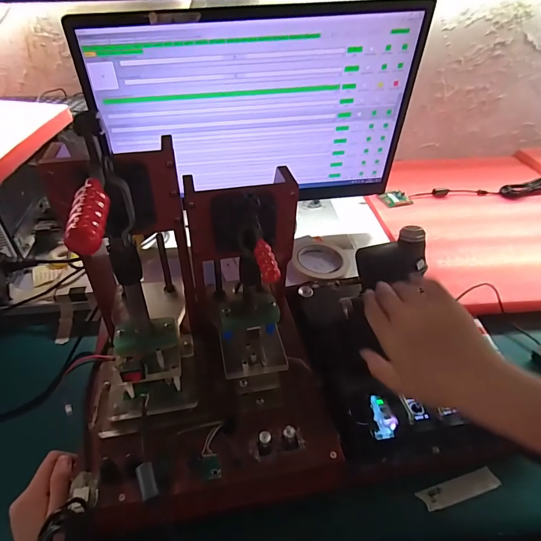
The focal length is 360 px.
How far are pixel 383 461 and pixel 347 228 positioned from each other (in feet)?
1.437

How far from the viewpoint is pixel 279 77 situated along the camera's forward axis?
21.05 inches

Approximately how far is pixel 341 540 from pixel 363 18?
2.734 feet

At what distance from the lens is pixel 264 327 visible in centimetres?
40.7

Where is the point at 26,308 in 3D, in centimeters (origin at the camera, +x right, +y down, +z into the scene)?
(-38.2, 5.9, 53.8)

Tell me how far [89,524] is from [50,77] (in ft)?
2.643

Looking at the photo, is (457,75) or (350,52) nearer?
(350,52)

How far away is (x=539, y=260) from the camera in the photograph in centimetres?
64.3

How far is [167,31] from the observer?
46.5cm

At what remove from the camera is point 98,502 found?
31.2cm

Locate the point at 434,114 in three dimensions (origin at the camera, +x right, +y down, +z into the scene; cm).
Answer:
(37.3, -36.1, 86.1)

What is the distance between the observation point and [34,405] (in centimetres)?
47.0

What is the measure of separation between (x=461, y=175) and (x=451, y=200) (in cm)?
26.0

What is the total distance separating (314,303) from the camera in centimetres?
51.8

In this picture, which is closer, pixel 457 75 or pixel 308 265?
pixel 308 265

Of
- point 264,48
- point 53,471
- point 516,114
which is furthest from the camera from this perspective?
point 516,114

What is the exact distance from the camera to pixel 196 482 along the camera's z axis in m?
0.337

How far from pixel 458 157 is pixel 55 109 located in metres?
0.915

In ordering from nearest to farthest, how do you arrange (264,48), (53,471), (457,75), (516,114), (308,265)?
(53,471)
(264,48)
(308,265)
(457,75)
(516,114)

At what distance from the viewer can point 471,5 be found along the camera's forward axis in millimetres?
721

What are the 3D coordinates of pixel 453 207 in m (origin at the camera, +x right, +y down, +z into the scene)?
(0.375, -0.132, 0.785)

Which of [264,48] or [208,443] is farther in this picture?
[264,48]

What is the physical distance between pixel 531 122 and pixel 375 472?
2.990ft
